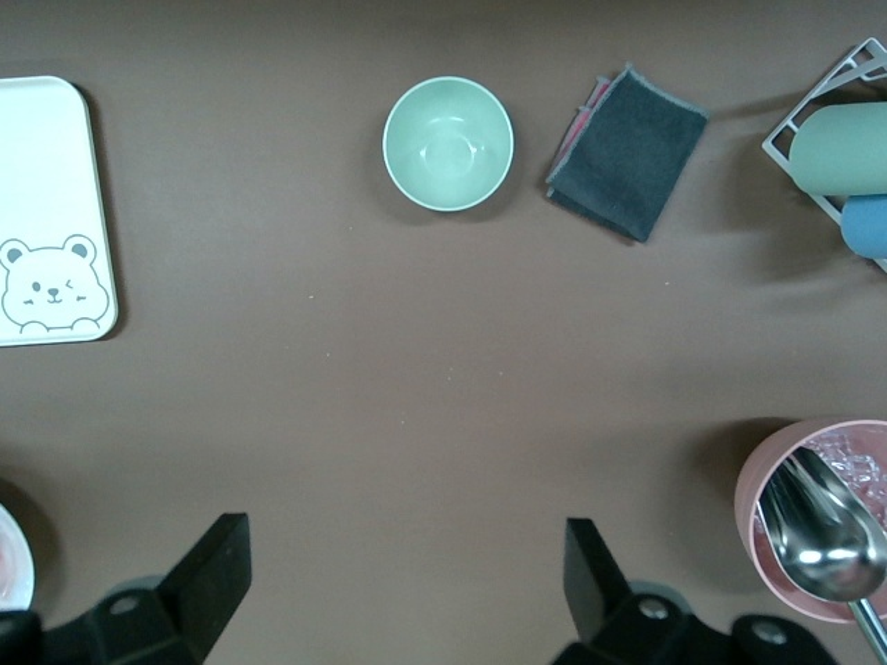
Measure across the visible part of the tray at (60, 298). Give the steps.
Actual size ≈ 26.9 cm
Edges: (58, 79), (58, 341)
Apparent size = 341 − 79 = 262 px
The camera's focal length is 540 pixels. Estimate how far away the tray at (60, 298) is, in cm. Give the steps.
Depth = focal length × actual size ÷ apparent size = 540 × 26.9 ÷ 262 = 55.4 cm
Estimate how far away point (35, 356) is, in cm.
58.0
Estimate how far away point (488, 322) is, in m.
0.57
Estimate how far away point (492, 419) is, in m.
0.58
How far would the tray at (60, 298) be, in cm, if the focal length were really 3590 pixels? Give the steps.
Depth = focal length × actual size ÷ apparent size = 3590 × 26.9 ÷ 262 = 368.6 cm
